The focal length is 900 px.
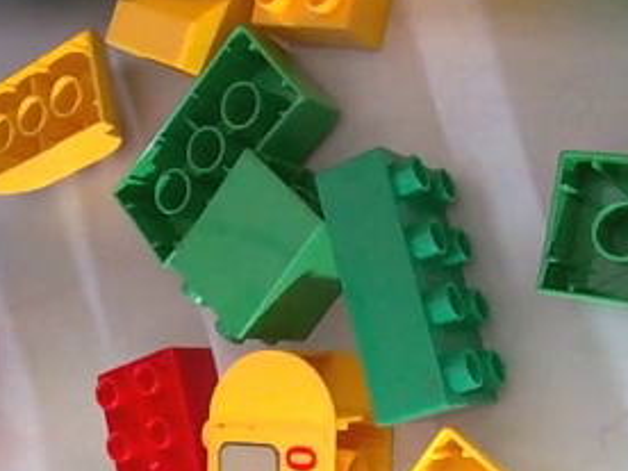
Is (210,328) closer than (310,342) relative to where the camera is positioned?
No

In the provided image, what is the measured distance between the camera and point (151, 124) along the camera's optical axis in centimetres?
29.5

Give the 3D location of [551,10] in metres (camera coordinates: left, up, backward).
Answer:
(-0.059, 0.055, -0.228)

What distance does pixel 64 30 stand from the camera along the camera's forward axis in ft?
1.057

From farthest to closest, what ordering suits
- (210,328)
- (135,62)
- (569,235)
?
(135,62)
(210,328)
(569,235)

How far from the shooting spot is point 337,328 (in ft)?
0.813

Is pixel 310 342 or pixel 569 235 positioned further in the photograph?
pixel 310 342

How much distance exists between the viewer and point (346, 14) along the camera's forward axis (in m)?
0.237

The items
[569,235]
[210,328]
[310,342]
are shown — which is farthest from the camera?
[210,328]

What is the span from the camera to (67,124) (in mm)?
292

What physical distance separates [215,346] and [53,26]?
0.135 m

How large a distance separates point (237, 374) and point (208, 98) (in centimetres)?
8.0

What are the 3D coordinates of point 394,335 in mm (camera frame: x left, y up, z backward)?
(-19, -23, -205)

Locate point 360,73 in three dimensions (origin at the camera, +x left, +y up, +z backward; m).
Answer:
(-0.013, 0.044, -0.255)

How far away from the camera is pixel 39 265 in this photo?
0.317m

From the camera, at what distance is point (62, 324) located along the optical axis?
307 millimetres

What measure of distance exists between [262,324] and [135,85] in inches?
4.31

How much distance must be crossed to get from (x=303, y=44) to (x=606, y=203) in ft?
0.334

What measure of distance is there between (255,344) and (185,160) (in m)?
0.058

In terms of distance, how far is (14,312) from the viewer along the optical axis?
0.321 meters

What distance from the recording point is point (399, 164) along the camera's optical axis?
214 millimetres

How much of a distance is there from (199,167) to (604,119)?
0.109m

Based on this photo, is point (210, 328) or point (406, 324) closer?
point (406, 324)
